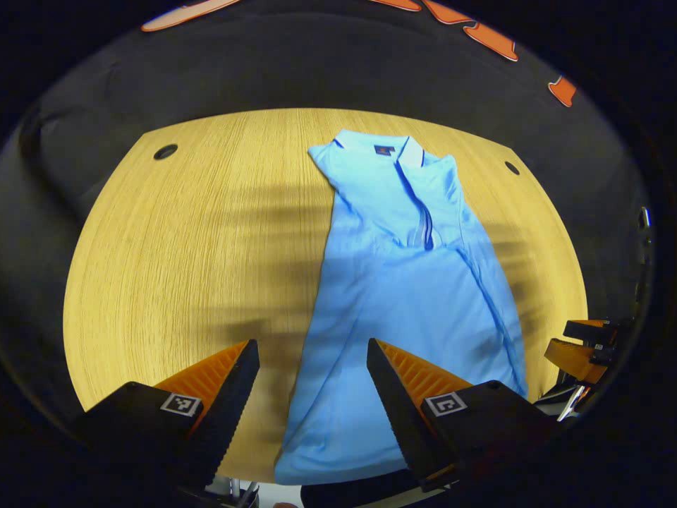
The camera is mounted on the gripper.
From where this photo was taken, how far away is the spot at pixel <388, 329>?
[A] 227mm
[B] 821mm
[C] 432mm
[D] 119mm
A
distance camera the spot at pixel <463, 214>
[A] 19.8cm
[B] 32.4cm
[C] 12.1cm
B
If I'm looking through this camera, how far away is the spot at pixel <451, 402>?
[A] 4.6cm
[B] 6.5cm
B
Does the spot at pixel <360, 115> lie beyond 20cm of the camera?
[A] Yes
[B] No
A
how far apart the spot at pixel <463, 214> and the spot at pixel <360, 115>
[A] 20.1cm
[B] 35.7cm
B
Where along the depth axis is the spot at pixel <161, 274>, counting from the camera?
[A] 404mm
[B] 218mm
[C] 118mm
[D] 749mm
B
